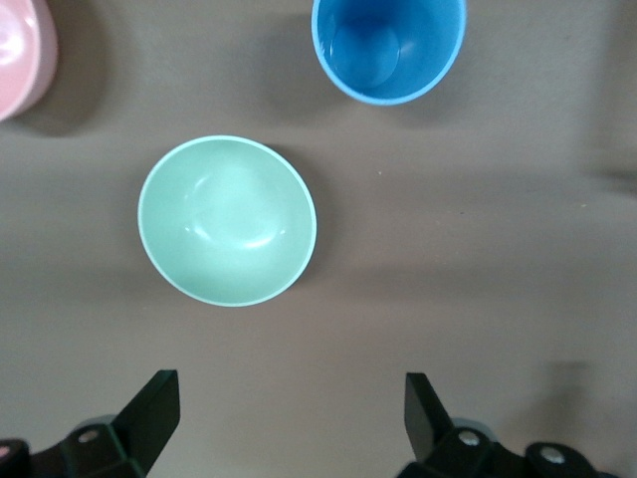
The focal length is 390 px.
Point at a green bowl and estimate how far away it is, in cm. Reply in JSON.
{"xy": [226, 214], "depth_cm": 34.1}
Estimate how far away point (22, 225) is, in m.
0.346
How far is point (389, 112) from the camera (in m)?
0.320
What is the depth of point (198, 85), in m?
0.312
